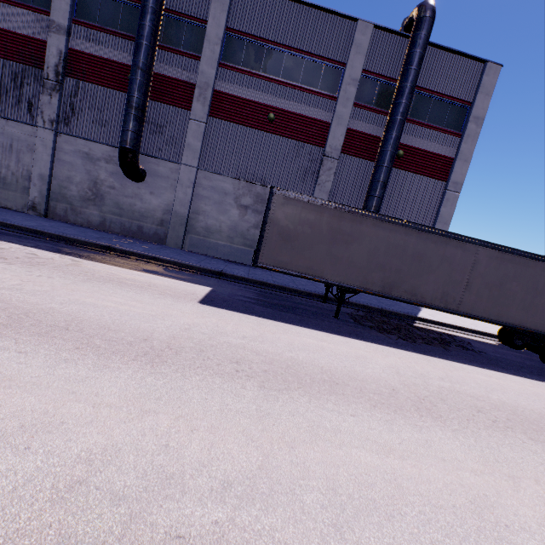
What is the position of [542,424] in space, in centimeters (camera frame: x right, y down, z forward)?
(558, 314, 562)

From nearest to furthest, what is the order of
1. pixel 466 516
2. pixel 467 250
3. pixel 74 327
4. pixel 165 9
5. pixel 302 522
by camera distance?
1. pixel 302 522
2. pixel 466 516
3. pixel 74 327
4. pixel 467 250
5. pixel 165 9

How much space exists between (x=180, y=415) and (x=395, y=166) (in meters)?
18.0

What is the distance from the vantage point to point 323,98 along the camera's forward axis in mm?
15945

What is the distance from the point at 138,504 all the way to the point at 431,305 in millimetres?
10461

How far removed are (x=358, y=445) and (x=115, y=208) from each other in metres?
17.5

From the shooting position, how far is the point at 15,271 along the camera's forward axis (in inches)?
275

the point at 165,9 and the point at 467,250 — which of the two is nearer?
the point at 467,250

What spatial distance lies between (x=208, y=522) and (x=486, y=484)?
358cm

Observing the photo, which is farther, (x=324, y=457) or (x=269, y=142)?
(x=269, y=142)

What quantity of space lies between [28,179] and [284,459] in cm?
2047

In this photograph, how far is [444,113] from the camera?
652 inches

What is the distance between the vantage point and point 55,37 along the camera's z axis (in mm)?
14586

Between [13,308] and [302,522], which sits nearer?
[302,522]

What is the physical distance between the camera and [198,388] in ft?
13.2

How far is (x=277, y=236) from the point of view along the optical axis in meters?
9.59

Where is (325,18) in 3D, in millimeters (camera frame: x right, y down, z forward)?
(2994, -14298, 15328)

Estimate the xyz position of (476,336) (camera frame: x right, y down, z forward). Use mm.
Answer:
(9882, 3115, 13203)

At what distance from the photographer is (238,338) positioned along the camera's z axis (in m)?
6.20

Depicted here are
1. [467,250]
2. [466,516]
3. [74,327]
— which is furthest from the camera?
[467,250]

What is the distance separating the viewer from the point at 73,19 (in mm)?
14680

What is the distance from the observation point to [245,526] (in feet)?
7.64

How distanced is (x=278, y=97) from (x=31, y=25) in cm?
1364
